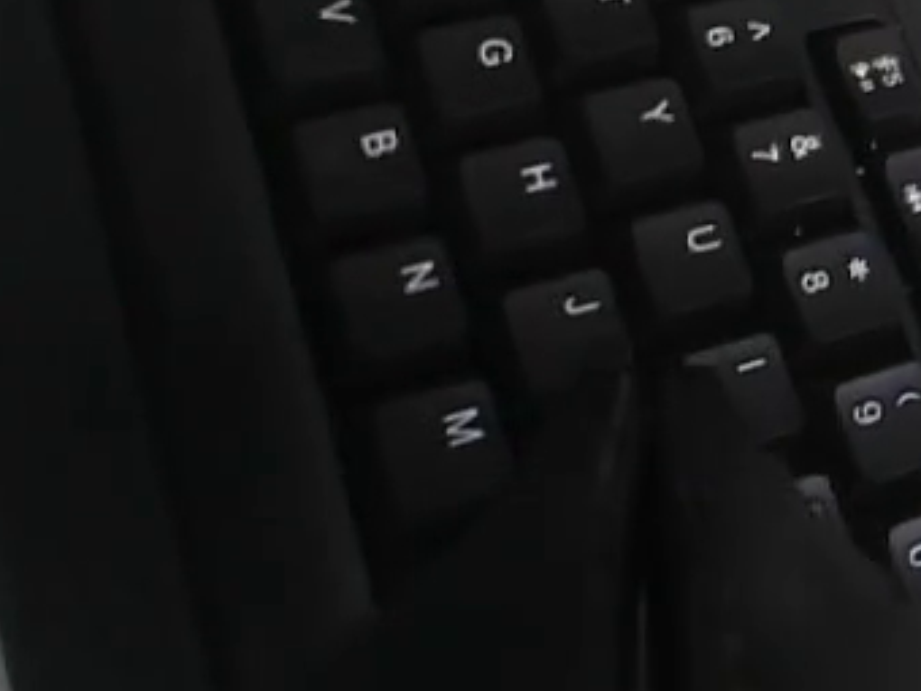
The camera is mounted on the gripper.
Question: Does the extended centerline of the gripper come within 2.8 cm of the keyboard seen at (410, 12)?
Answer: No

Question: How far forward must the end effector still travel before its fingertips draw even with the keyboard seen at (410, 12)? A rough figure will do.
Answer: 3 in

